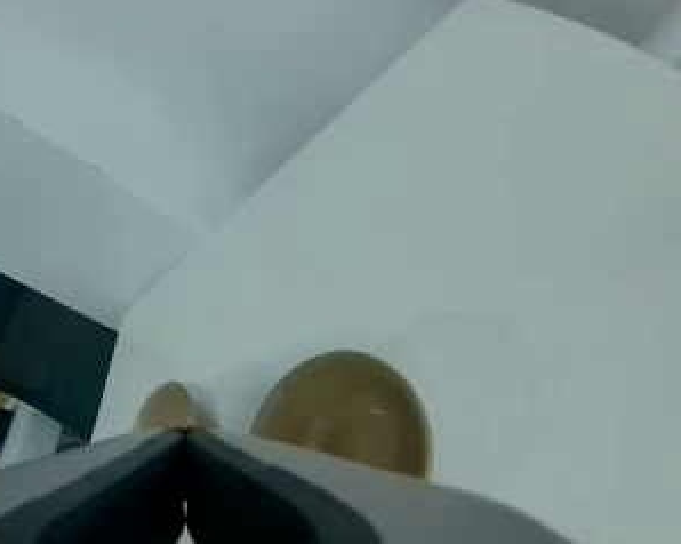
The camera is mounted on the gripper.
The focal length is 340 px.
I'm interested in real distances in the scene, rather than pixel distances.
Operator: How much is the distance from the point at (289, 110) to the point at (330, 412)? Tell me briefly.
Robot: Looks like 526 mm.
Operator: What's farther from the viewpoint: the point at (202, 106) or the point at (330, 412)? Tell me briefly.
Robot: It would be the point at (202, 106).
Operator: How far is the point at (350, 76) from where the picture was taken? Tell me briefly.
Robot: 569 mm.
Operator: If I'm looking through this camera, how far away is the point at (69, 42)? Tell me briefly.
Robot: The camera is 375 mm from the point at (69, 42).
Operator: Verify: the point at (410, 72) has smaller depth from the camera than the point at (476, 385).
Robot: no
